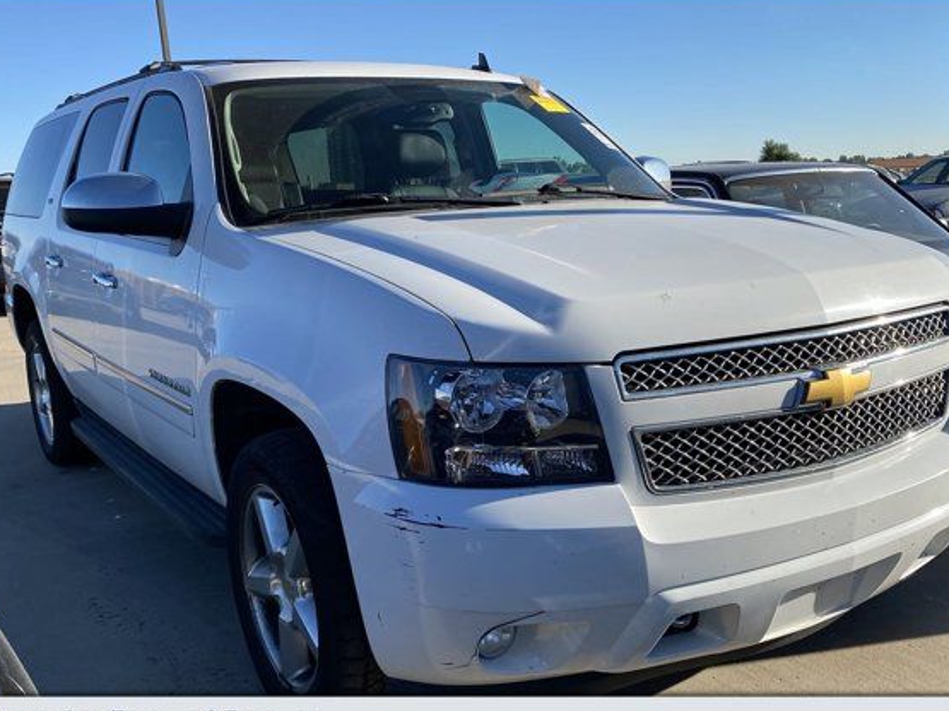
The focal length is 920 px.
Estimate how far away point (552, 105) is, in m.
4.070
